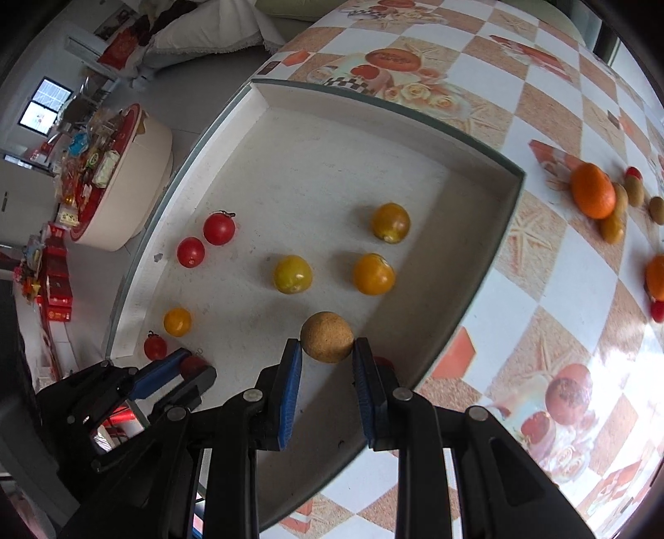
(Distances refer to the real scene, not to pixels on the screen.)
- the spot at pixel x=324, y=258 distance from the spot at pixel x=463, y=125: 5.5 inches
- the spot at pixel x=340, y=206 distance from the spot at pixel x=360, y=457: 6.3 inches
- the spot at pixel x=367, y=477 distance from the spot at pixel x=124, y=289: 9.3 inches
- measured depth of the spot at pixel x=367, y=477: 5.2 inches
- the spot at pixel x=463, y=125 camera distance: 5.4 inches
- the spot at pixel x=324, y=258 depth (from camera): 5.9 inches
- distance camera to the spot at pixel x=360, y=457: 5.3 inches
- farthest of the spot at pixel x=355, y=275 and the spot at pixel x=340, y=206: The spot at pixel x=340, y=206
